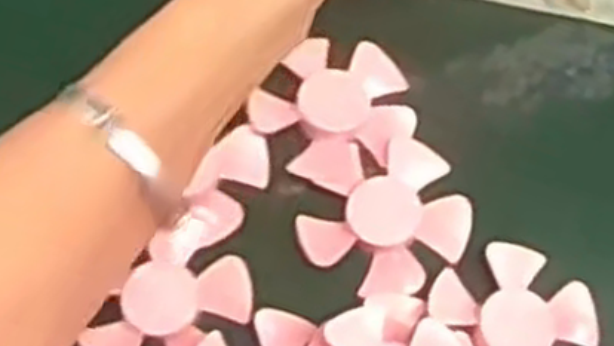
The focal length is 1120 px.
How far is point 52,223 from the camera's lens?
366mm

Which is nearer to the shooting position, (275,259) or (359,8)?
(275,259)

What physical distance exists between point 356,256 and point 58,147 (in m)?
0.156

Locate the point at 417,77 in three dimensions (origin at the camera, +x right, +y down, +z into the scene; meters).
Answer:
(0.051, -0.043, 0.512)

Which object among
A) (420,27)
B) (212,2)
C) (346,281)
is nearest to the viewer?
(212,2)

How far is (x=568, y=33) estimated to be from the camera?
51.9 cm

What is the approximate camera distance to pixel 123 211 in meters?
0.391

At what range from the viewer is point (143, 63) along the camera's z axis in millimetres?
397

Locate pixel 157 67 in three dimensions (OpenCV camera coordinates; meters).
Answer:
(-0.053, -0.037, 0.397)

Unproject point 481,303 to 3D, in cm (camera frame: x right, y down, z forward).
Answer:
(7.3, 5.4, 46.1)

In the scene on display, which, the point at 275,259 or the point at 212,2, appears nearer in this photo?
the point at 212,2

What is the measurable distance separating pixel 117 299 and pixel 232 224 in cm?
5.8

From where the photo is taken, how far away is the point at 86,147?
37.1cm

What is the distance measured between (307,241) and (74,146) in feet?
0.450

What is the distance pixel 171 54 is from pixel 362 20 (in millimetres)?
149

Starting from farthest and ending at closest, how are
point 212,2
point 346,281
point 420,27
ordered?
point 420,27 → point 346,281 → point 212,2

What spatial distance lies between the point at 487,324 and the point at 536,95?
4.56 inches

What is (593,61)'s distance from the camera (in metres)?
0.513

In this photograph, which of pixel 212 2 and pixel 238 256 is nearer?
pixel 212 2

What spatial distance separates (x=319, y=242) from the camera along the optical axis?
0.476 metres

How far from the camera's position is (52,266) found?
37.0 centimetres

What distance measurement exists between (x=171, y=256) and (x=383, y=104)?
11.6 centimetres

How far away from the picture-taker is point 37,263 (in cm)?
36.5
